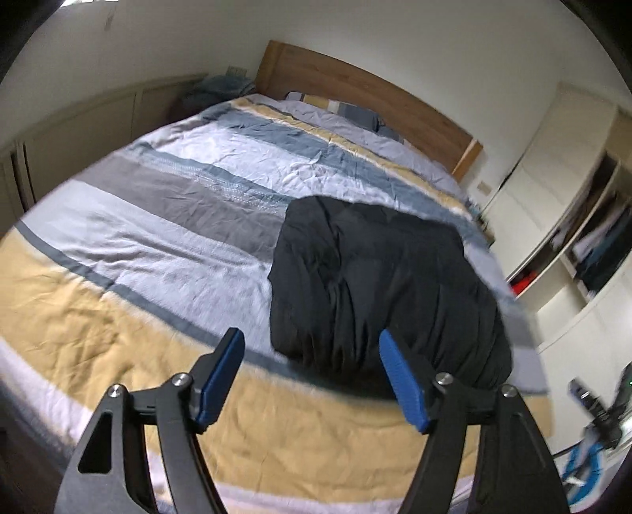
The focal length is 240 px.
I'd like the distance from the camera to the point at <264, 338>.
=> I'd estimate 35.0 centimetres.
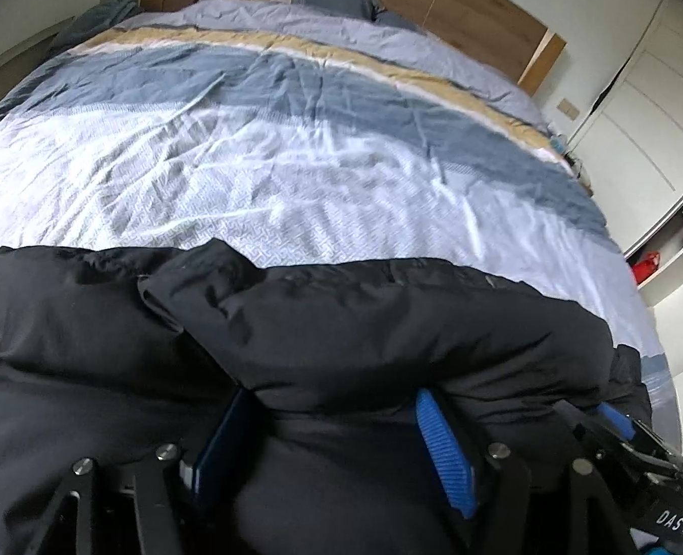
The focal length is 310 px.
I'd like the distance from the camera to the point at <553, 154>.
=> I'd estimate 81.7 centimetres.
